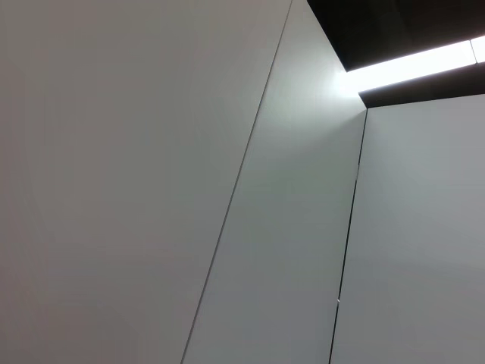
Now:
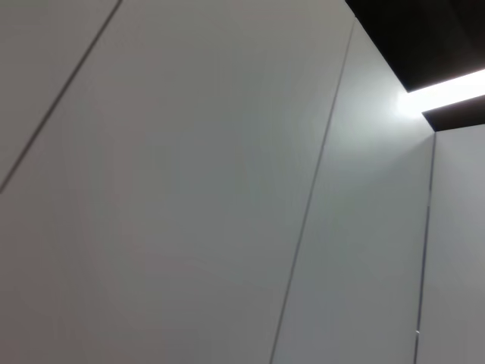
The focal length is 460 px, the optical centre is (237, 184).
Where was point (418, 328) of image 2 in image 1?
[339, 297]
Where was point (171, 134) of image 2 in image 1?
[92, 89]
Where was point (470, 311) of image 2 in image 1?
[388, 283]
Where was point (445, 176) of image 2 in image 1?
[374, 153]
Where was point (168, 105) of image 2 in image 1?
[90, 56]
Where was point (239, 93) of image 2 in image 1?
[172, 51]
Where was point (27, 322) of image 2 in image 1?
out of view
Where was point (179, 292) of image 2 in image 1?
[96, 259]
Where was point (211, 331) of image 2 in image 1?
[130, 300]
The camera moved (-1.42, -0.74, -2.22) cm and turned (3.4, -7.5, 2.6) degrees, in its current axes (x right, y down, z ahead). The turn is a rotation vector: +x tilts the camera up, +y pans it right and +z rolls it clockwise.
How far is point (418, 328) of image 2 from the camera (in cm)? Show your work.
Match in image 1: (339, 297)
Lens distortion: small
Without the rotation = (339, 297) rotated by (-3.4, 7.5, -2.6) degrees = (413, 325)
Parallax in x = 413 - 418 = -5 px, too small to triangulate
Depth ≈ 92.5 cm
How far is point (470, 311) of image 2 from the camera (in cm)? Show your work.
Match in image 1: (388, 283)
Lens distortion: small
Without the rotation = (388, 283) rotated by (-3.4, 7.5, -2.6) degrees = (466, 309)
Parallax in x = 466 - 470 = -4 px, too small to triangulate
Depth ≈ 87.5 cm
